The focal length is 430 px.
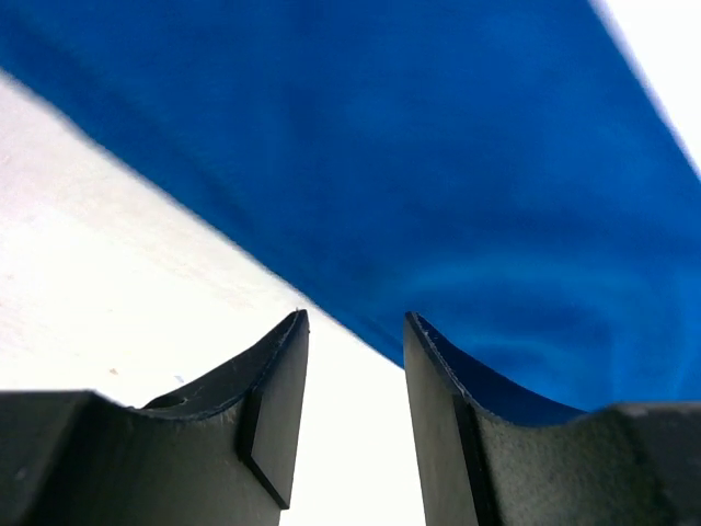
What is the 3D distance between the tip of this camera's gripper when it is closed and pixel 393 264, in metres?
0.045

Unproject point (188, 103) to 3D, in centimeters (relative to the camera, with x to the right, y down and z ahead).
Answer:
(-6.0, -5.8, 15.0)

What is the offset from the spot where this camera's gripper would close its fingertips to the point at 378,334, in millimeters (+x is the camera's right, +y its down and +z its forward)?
(11, 13, 57)

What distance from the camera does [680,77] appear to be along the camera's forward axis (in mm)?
159

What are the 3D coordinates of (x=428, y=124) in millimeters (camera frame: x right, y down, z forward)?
(26, -54, 159)

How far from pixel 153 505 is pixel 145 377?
0.617 ft

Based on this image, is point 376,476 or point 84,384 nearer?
point 84,384

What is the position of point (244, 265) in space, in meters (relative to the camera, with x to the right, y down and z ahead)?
(-0.050, -0.002, 0.187)

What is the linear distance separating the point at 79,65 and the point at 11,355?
14.3cm

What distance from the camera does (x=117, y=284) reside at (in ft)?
0.615

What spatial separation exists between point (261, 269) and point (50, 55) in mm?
104

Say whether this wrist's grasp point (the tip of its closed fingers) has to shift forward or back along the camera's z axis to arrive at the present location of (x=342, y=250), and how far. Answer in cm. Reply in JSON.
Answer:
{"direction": "forward", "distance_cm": 3.2}

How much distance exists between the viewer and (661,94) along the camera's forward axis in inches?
6.34

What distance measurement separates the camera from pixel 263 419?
8.1 centimetres

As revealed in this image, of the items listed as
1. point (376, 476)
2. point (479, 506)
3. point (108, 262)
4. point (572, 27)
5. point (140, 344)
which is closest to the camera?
point (479, 506)

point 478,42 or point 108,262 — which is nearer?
point 478,42

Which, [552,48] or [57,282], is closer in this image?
[552,48]

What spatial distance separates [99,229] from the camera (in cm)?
17.5

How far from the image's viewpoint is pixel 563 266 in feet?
0.630

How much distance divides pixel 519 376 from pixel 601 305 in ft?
0.177

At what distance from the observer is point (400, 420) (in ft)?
0.781

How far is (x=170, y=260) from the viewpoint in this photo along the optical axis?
0.601ft

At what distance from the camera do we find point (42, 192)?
166 millimetres

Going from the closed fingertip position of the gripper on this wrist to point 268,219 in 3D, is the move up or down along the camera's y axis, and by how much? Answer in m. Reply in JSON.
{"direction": "up", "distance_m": 0.038}

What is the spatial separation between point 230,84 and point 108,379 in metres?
0.157

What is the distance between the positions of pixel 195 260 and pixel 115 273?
3.6cm

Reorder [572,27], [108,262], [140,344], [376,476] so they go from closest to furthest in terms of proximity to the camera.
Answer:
1. [572,27]
2. [108,262]
3. [140,344]
4. [376,476]
